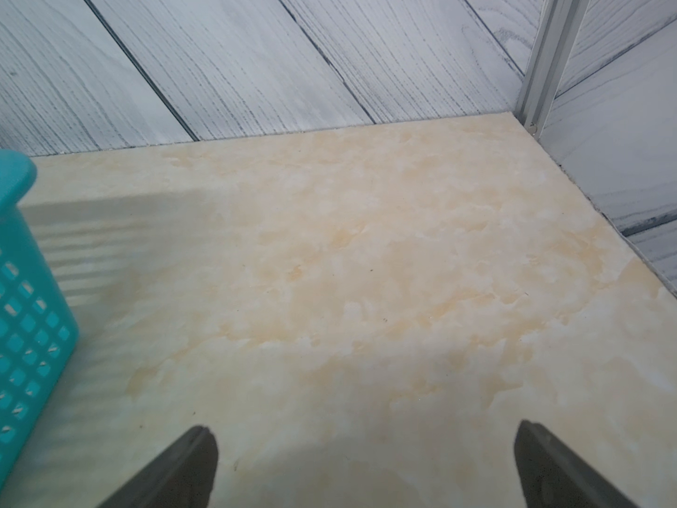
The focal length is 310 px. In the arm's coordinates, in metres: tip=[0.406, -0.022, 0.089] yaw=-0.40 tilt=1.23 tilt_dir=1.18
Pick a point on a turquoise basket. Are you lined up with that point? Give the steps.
Turquoise basket: pixel (0, 334)
Where the gripper would land, going straight down: (373, 483)
Offset right in the image ≈ -0.174 m
Offset up in the image ≈ 0.044 m
Image right, in the arm's axes = (cos(yaw), sin(yaw)) = (cos(-0.40), sin(-0.40)) = (0.921, -0.389)
Image up, in the arm's axes = (-sin(yaw), cos(yaw)) = (0.389, 0.921)
Move = offset right * image right + offset up * image up = -0.174 * (0.921, -0.389) + 0.044 * (0.389, 0.921) = (-0.143, 0.108) m
New position = tip + move = (0.406, -0.022) + (-0.143, 0.108) = (0.263, 0.086) m
Distance to move = sqrt((-0.143)^2 + 0.108^2) = 0.179 m
Lined up (within 0.02 m)? 0.179 >= 0.02, so no
